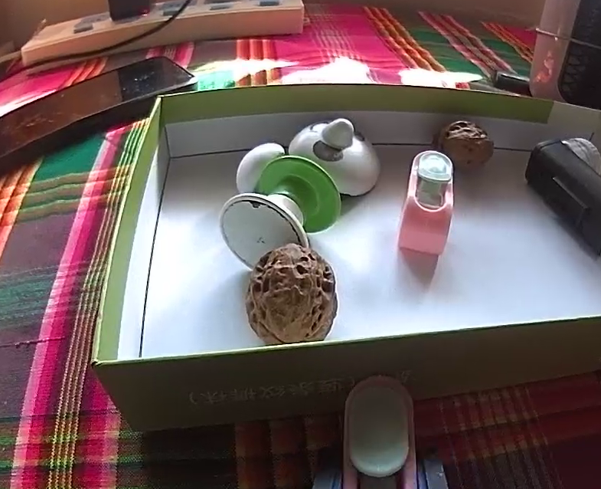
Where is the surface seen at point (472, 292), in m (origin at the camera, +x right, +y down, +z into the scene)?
(0.063, 0.017, 0.166)

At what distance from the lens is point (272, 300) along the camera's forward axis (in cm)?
13.0

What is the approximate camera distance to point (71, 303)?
0.164 m

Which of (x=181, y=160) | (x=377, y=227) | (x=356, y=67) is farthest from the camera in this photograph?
(x=356, y=67)

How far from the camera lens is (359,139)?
207mm

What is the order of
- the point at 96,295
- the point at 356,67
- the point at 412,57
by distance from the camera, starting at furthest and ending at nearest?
the point at 412,57 → the point at 356,67 → the point at 96,295

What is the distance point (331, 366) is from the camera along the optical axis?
11.1 centimetres

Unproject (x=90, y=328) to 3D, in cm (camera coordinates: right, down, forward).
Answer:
(-7.6, 2.6, 15.5)

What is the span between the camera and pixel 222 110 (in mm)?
213

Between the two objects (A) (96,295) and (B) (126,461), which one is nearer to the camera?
(B) (126,461)

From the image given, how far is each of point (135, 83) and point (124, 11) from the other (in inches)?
5.86

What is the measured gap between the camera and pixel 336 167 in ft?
0.631

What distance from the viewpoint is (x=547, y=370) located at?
5.12 inches

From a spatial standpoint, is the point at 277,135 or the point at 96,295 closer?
the point at 96,295

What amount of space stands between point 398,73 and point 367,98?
0.406ft

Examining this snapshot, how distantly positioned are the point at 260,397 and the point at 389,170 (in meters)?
0.137

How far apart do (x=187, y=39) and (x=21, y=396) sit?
0.327 metres

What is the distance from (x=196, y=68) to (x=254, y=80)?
56 mm

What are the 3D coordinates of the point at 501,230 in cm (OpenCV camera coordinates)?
(8.6, -0.8, 19.3)

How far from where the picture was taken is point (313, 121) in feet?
0.729

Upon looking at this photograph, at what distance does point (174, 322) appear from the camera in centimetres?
15.4

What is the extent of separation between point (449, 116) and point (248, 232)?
13.0cm

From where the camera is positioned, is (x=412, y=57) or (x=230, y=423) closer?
(x=230, y=423)
